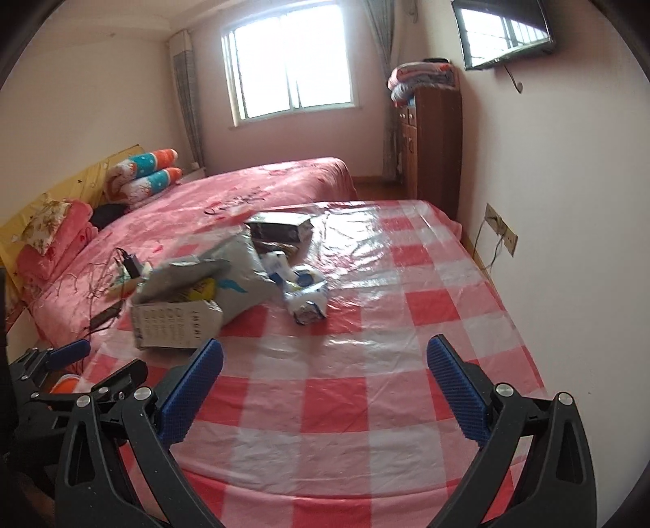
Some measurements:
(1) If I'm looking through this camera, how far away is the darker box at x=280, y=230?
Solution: around 17.6 inches
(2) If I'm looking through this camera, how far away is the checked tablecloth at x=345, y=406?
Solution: around 7.6 inches
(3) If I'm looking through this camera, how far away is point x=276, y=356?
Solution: around 9.8 inches
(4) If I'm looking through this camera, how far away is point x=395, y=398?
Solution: around 7.6 inches
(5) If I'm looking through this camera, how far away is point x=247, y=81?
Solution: around 86.4 inches
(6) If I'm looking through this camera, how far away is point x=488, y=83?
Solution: around 28.8 inches
